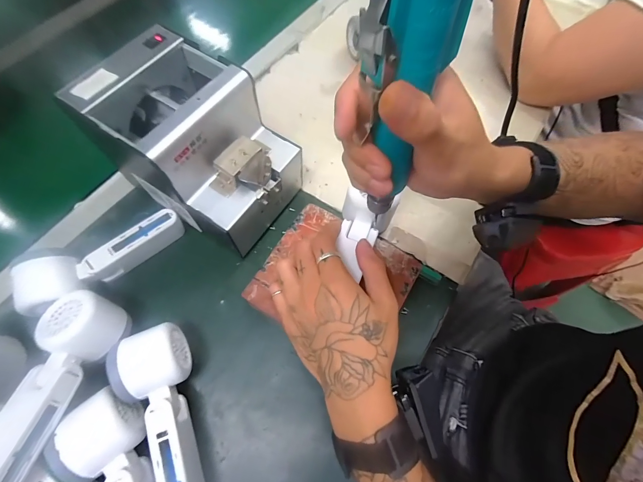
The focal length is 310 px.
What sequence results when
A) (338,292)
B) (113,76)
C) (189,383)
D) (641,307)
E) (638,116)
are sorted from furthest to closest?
1. (641,307)
2. (638,116)
3. (189,383)
4. (113,76)
5. (338,292)

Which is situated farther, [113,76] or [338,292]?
[113,76]

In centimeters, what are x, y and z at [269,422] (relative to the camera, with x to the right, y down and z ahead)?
(-5.1, 17.8, 29.9)

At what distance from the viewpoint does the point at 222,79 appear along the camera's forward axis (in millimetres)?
280

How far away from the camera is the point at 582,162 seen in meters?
0.268

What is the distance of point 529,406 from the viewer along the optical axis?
0.323 meters

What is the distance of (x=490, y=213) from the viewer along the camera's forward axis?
27.7cm

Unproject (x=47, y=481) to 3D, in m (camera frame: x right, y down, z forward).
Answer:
(-0.216, 0.189, 0.241)

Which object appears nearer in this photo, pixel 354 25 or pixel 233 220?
pixel 233 220

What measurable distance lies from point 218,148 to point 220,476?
0.317 meters

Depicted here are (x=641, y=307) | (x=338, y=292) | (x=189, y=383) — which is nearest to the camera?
(x=338, y=292)

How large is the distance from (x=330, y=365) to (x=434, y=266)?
0.614 feet

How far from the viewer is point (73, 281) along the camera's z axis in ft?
1.008

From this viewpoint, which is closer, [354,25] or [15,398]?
[15,398]

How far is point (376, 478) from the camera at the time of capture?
22.8cm

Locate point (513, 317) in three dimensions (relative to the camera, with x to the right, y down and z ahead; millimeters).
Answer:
(283, 113, 451)

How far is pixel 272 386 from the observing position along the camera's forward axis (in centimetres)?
30.9

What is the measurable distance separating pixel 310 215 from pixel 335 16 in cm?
41.1

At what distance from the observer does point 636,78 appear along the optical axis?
0.381m

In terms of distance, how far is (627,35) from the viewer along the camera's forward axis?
0.353 metres

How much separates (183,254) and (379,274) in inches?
9.35

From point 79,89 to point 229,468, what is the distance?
14.42 inches

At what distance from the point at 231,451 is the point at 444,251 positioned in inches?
12.21
